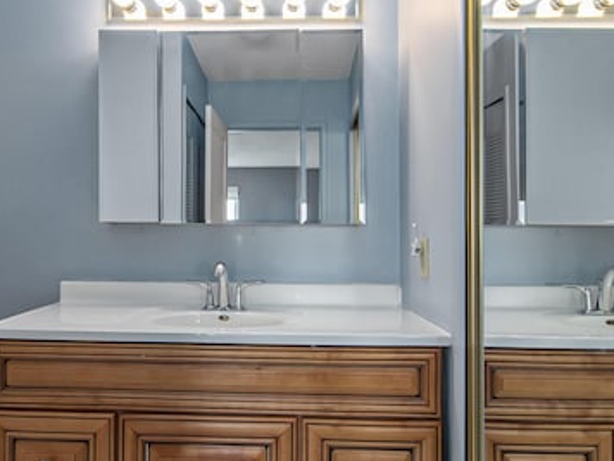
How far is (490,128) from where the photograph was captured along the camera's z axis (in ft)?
4.35

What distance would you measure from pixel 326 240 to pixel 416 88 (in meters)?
0.58

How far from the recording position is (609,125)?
84 cm

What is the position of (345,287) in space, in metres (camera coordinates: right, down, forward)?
(0.12, 0.19, 2.22)

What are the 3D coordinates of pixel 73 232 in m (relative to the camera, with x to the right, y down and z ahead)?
(-0.80, 0.01, 2.18)

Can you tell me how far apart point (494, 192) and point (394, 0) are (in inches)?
46.4

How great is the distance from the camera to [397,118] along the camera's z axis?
2241 mm

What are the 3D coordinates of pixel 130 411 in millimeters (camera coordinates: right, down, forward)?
(-441, 452, 1590)

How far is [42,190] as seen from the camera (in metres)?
2.18

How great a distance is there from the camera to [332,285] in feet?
7.30

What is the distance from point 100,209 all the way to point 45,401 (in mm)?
724

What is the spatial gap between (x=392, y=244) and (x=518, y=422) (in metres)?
1.14

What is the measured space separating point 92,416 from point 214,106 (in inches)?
42.1

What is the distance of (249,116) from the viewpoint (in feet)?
7.10

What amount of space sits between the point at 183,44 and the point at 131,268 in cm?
77

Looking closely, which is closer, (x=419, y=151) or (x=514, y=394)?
(x=514, y=394)

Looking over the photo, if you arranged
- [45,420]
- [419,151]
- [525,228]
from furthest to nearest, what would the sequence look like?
1. [419,151]
2. [45,420]
3. [525,228]

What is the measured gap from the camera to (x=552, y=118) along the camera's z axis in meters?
0.97

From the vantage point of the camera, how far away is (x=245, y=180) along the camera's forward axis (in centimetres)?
216

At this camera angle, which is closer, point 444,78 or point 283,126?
point 444,78

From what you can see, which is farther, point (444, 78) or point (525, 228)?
point (444, 78)

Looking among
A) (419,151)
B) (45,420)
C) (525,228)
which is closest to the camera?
(525,228)

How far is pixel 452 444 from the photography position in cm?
161
